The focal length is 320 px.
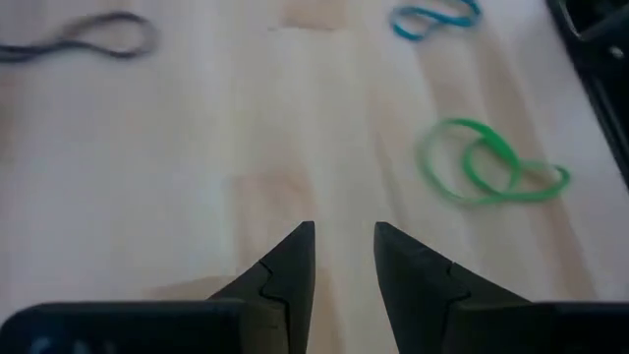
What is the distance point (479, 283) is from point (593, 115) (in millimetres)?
258

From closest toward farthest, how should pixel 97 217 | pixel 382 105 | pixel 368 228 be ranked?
pixel 97 217 < pixel 368 228 < pixel 382 105

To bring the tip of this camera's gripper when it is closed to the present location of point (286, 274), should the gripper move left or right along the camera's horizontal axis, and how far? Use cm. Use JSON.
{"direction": "left", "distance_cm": 1.7}

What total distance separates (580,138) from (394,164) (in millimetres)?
153

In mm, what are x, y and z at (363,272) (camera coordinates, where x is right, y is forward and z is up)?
(24, 166, -49)

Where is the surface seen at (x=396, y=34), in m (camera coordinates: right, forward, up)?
(0.054, 0.218, 0.100)

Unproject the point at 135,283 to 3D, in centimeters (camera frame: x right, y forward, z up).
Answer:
(-8.2, 14.2, -4.7)

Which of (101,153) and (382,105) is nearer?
(101,153)

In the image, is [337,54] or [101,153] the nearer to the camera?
[101,153]

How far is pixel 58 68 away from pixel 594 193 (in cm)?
33.5

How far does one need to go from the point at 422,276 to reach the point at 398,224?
0.112 meters

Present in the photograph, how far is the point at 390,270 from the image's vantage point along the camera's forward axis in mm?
88

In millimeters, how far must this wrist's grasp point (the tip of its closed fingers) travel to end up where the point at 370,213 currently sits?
70

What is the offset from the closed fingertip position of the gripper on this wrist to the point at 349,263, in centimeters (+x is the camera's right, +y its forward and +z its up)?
(0.7, 5.7, -2.4)

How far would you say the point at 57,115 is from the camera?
0.154 meters

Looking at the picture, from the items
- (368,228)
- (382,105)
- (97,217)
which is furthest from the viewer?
(382,105)

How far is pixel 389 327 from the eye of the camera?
16.2 cm

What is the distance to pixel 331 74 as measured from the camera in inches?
7.75

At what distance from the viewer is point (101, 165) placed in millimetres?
152

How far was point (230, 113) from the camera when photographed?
0.175m

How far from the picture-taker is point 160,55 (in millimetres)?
175

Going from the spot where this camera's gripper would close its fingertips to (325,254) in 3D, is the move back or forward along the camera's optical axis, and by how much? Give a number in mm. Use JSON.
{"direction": "forward", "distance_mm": 55}

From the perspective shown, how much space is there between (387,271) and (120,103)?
156mm

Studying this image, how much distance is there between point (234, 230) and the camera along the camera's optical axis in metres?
0.158

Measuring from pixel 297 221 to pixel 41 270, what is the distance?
11.3 cm

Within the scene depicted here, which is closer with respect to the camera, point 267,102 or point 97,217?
point 97,217

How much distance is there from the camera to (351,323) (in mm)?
158
